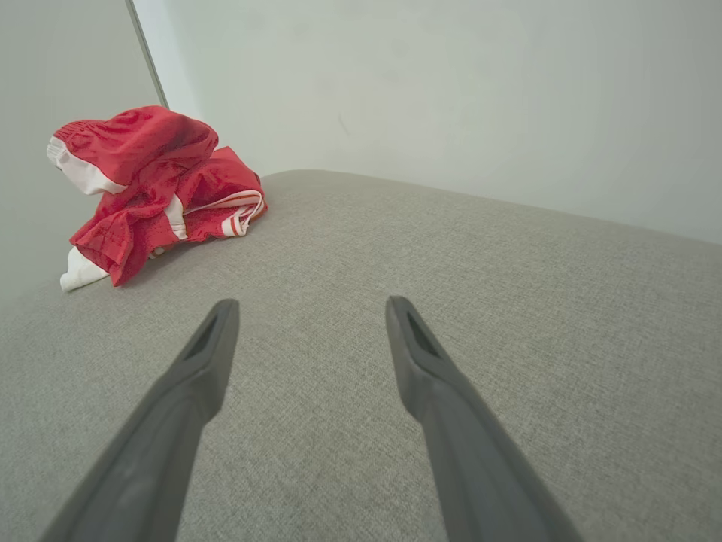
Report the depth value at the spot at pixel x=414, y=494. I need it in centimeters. I'd say 14.0 centimeters.
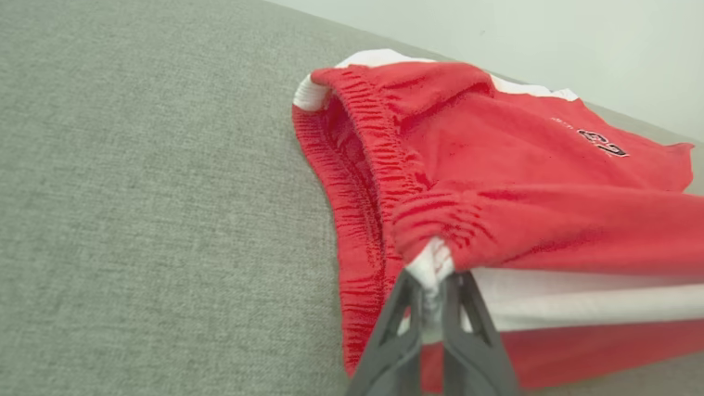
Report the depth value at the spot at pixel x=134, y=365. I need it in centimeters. I'd say 13.9 centimeters.
